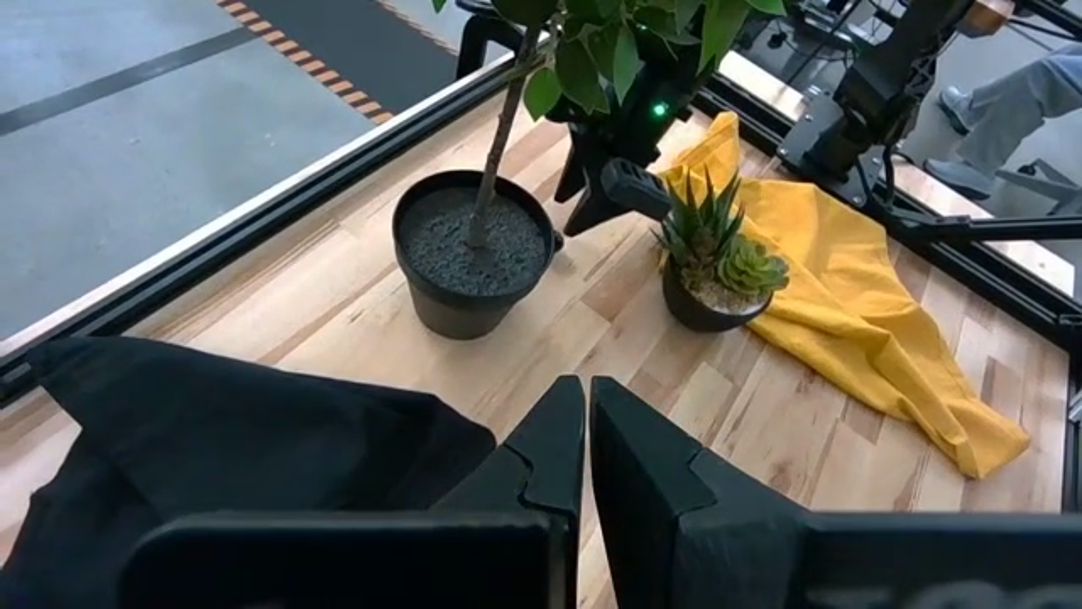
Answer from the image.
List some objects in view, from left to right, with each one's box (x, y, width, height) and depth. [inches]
1. black cloth: [0, 338, 495, 271]; 14.2 in
2. potted tree: [392, 0, 389, 340]; 16.4 in
3. yellow cloth: [663, 113, 365, 364]; 22.6 in

